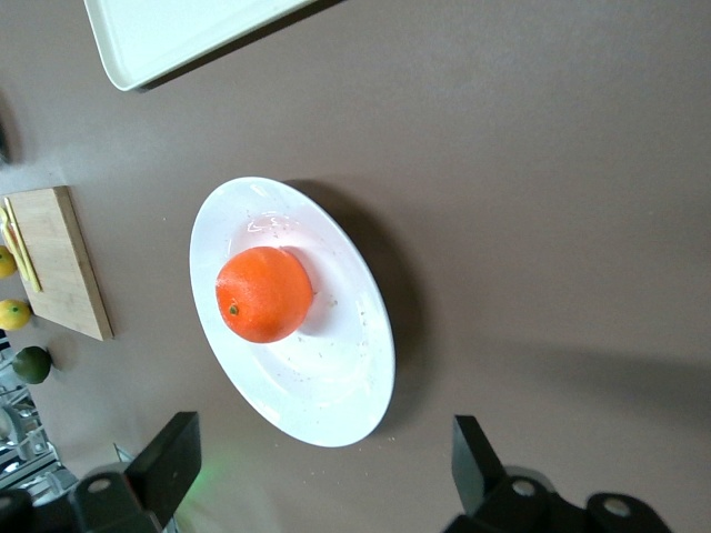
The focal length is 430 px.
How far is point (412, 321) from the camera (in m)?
0.303
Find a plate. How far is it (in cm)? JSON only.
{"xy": [322, 382], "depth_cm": 36.9}
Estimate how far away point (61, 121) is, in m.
0.553
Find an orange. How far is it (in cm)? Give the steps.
Pixel: (262, 285)
Edges: (242, 252), (285, 337)
Span in the image = √((285 - 242)² + (337 - 252)²) = 95 px
Actual span ≈ 7.2 cm
Depth = focal length · actual span / span in the image = 430 · 7.2 / 95 = 32.6 cm
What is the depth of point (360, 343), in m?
0.330
